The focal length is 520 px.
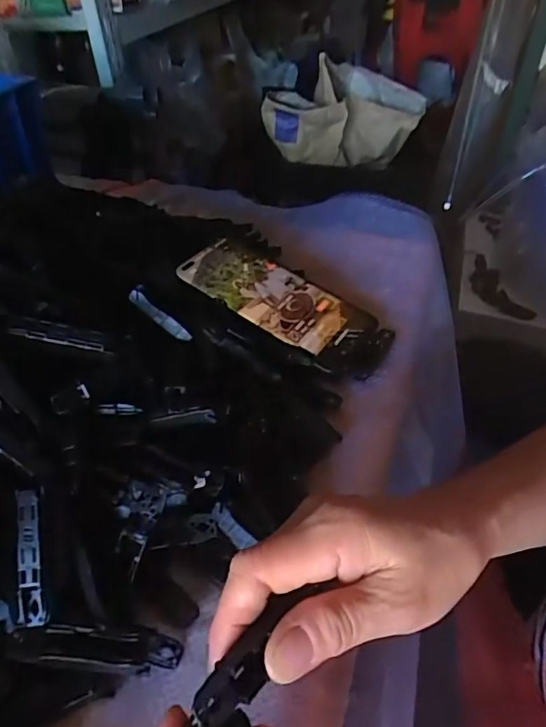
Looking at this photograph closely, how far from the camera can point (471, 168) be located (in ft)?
3.52

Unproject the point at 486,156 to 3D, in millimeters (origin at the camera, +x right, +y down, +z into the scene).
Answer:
(439, -424, 1061)

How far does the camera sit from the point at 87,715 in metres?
0.24

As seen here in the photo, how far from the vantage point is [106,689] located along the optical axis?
244mm

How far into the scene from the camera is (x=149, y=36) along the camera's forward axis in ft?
3.77

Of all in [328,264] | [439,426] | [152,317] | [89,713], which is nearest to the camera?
[89,713]

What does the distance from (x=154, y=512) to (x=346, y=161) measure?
43.02 inches

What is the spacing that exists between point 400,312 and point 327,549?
294 millimetres

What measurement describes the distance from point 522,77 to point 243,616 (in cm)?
103.5

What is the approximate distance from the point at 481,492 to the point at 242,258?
0.28 meters

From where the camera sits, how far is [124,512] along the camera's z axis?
0.28 m

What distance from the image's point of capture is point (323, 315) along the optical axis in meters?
0.42

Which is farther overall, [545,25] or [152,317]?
[545,25]

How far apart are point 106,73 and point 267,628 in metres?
1.01

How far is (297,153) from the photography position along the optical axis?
116.3 cm

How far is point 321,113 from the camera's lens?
108.5 cm

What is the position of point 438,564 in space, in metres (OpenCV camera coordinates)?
(0.066, 0.081, 0.207)

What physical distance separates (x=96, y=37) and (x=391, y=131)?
2.182ft

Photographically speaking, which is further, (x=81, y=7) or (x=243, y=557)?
(x=81, y=7)

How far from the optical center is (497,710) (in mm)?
315

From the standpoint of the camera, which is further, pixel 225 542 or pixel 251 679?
pixel 225 542

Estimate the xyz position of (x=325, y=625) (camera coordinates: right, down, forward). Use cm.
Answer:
(1.9, 9.6, 18.8)

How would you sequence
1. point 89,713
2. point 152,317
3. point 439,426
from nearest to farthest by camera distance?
point 89,713 → point 152,317 → point 439,426
